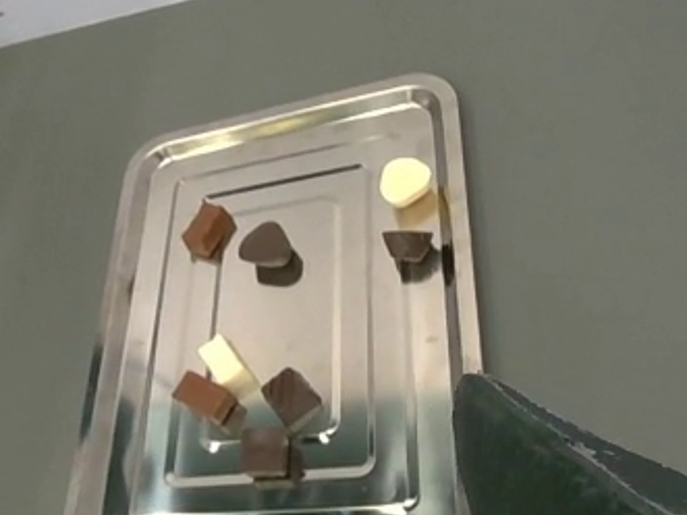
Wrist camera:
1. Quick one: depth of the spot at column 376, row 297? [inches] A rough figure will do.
20 in
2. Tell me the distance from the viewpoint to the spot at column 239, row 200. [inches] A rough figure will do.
23 in
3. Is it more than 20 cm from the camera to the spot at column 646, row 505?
nope
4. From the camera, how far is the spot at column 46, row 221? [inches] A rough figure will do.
25 in
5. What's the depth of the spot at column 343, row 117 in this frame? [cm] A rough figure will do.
60 cm
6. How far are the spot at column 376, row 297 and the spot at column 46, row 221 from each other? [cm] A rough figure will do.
30 cm
